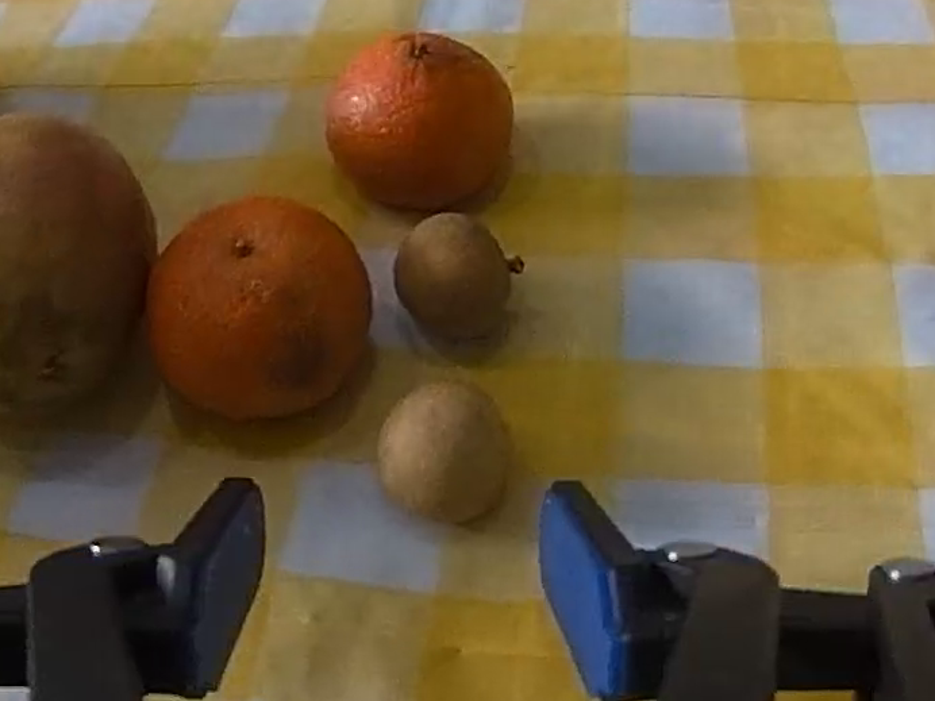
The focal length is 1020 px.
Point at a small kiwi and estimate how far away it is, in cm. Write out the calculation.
Pixel: (453, 270)
Opposite edges: (409, 234), (502, 324)
Size in the image = sqrt((502 - 409)**2 + (324 - 234)**2) = 129 px
Actual size ~ 2.7 cm
Distance from the camera = focal length * actual size / size in the image = 1020 * 2.7 / 129 = 21.3 cm
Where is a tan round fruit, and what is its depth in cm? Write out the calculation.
Pixel: (445, 440)
Opposite edges: (444, 381), (444, 522)
Size in the image = 522 - 381 = 141 px
Actual size ~ 2.6 cm
Distance from the camera = focal length * actual size / size in the image = 1020 * 2.6 / 141 = 18.8 cm
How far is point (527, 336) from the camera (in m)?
0.219
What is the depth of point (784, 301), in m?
0.215
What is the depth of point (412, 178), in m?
0.235
